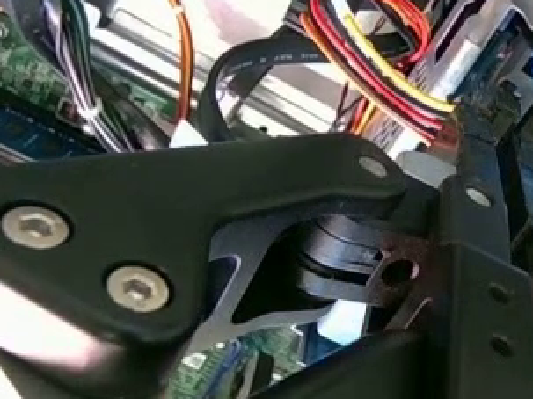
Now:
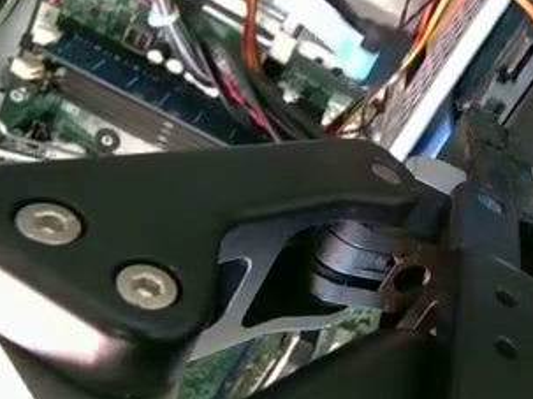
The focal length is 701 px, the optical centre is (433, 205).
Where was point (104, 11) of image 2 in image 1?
[37, 82]
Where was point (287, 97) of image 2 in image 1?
hidden
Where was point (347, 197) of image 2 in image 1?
on the gripper
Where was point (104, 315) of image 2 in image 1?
on the gripper
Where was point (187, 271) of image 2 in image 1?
on the gripper
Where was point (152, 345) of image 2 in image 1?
on the gripper
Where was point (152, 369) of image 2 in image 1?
on the gripper
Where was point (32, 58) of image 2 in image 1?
out of view
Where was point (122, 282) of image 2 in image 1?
on the gripper
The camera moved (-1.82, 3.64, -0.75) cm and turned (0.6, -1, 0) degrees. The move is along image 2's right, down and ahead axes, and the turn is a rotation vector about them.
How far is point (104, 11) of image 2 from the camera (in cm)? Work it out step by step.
Same point in image 1: (37, 82)
Lens distortion: small
Without the rotation = (37, 82) rotated by (-0.6, 1, 0) degrees = (54, 91)
Shift in y = 91 - 11 = 80 px
Pixels from centre = 91 - 205 = -114 px
Depth = (focal length * move down - pixels from centre * move ahead) / shift = (701 * 3.64 - (-114) * (-0.75)) / 80 = (2551.64 - 85.5) / 80 = 2466.14 / 80 = 30.8 cm
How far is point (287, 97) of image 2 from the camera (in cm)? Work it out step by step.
Same point in image 1: hidden, so can't triangulate
Depth: about 33.0 cm
